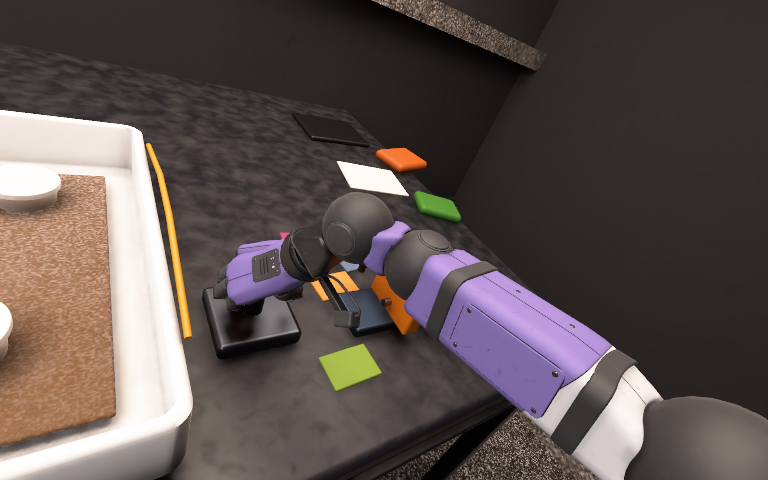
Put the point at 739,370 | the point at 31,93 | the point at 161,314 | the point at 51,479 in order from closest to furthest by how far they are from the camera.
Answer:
1. the point at 51,479
2. the point at 161,314
3. the point at 31,93
4. the point at 739,370

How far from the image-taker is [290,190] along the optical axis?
91.7cm

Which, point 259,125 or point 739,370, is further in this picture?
point 739,370

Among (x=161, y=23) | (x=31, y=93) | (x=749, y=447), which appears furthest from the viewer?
(x=161, y=23)

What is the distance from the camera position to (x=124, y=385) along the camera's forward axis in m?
0.42

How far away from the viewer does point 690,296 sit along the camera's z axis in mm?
1698

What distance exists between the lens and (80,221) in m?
0.57

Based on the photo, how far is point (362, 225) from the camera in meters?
0.35

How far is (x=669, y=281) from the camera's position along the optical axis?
175.9 cm

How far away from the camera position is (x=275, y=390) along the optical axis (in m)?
0.49

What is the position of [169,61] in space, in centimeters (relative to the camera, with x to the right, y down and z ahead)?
(-81.5, -67.8, 138.5)

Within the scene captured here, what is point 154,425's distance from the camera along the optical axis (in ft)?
1.05

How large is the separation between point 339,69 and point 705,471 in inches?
72.55

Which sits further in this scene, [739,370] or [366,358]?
[739,370]

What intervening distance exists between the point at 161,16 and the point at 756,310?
2596mm

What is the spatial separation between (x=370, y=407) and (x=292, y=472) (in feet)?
0.45

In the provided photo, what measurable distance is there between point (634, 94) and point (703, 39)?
12.28 inches

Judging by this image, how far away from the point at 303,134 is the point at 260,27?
0.58 meters

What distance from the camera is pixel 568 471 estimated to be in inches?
57.02

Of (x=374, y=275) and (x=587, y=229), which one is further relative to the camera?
(x=587, y=229)

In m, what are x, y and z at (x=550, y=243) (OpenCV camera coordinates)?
(1.017, 0.021, 2.227)

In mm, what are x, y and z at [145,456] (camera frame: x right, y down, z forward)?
(-217, 197, 332)

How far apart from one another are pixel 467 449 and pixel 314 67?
63.69 inches
